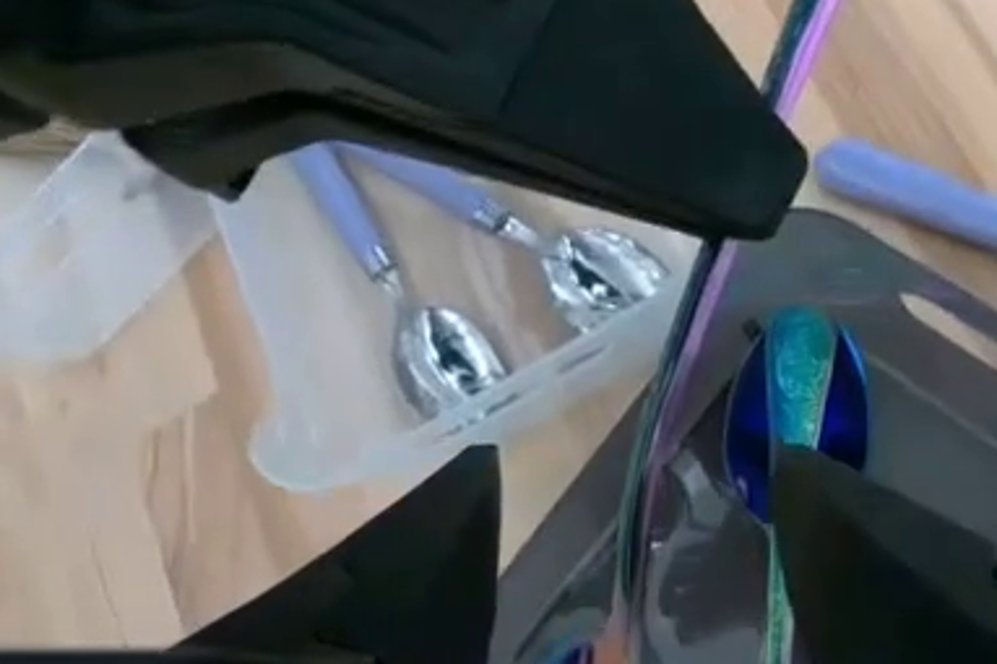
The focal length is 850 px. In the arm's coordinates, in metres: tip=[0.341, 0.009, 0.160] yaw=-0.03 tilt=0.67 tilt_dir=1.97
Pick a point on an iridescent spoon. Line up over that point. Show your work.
Iridescent spoon: pixel (797, 389)
Where the gripper would land: (770, 514)
Offset right in the picture ≈ 0.012 m
Offset up in the picture ≈ 0.036 m
Picture right, in the arm's axes = (cos(yaw), sin(yaw)) = (cos(-0.03), sin(-0.03)) = (1.000, -0.030)
Picture up, in the arm's axes = (-sin(yaw), cos(yaw)) = (0.030, 1.000)
Move = offset right × picture right + offset up × picture up = 0.012 × (1.000, -0.030) + 0.036 × (0.030, 1.000) = (0.013, 0.036) m
Goal = tip + move = (0.341, 0.009) + (0.013, 0.036) = (0.354, 0.045) m
Length of the move = √(0.013² + 0.036²) = 0.038 m
Lined up to begin with (within 0.02 m)? 0.038 ≥ 0.02, so no
